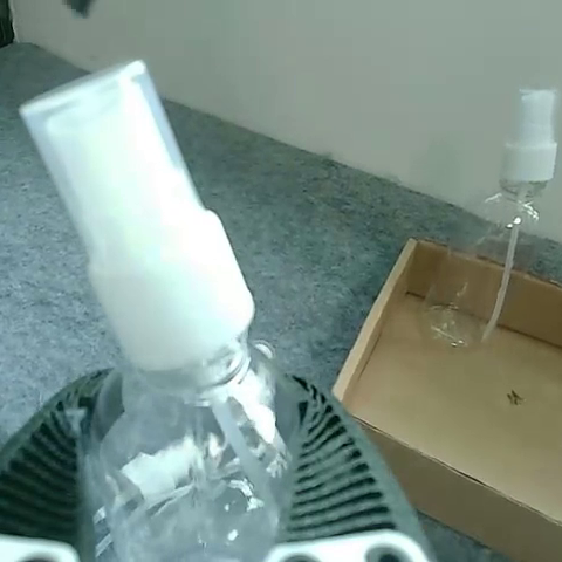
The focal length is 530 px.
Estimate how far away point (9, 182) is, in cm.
43.5
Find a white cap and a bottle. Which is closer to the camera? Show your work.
White cap: pixel (532, 151), depth ≈ 24.5 cm
Bottle: pixel (466, 295), depth ≈ 32.6 cm
Depths: 24.5 < 32.6
Answer: white cap
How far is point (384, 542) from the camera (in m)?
0.073
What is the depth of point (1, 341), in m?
0.303
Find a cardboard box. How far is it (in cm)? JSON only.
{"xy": [472, 426], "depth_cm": 27.4}
